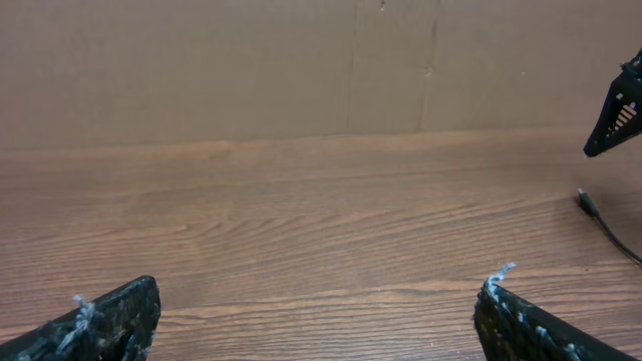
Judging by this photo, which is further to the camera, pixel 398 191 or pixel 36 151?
pixel 36 151

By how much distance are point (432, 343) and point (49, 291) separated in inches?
13.75

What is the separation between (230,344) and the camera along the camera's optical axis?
10.21 inches

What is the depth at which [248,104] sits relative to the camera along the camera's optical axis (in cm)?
58.1

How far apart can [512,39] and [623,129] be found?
34.0 centimetres

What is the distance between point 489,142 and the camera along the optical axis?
60.2 cm

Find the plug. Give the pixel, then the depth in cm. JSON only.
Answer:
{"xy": [587, 204], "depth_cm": 42.1}

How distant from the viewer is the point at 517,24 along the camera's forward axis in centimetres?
57.7

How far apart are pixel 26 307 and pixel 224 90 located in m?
0.397

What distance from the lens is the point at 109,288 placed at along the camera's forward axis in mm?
307

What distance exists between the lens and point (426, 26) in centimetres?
55.8

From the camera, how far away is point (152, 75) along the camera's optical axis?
0.537 meters

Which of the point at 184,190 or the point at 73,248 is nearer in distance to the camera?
the point at 73,248

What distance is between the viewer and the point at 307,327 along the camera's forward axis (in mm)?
273

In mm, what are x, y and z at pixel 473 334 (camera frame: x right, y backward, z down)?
(126, -268, 127)

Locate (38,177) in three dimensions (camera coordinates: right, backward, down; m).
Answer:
(-0.428, -0.487, -0.006)

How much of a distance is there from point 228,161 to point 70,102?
0.287m

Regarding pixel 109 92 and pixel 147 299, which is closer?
pixel 147 299
